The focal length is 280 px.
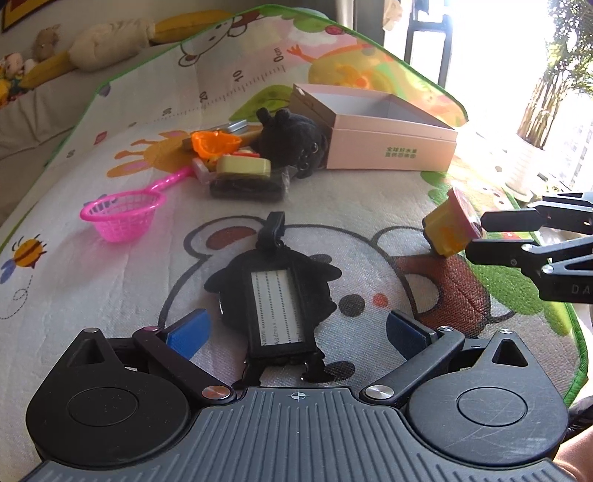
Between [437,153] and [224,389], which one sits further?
[437,153]

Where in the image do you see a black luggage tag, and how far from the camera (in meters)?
(275, 296), 0.173 meters

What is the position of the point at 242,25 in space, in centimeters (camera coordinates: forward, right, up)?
(55.8, -14.4, 58.0)

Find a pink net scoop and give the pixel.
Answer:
(122,212)

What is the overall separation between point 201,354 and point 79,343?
0.278 ft

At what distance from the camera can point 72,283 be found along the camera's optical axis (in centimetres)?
16.7

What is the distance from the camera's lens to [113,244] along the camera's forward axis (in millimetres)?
209

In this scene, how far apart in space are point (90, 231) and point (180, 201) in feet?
0.328

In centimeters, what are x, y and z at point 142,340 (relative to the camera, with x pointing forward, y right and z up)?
(7.9, -5.2, -3.2)

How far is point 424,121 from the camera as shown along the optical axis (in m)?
0.386

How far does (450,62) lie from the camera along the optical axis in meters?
2.057

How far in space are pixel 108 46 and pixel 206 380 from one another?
1266 millimetres

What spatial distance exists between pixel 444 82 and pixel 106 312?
10.377 feet

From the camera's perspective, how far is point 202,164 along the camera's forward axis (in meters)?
0.295

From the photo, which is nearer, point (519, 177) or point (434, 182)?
point (434, 182)

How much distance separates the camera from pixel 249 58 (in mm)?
542

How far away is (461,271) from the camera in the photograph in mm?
209

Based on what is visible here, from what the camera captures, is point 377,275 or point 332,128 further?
point 332,128

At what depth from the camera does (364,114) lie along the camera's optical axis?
46.9cm
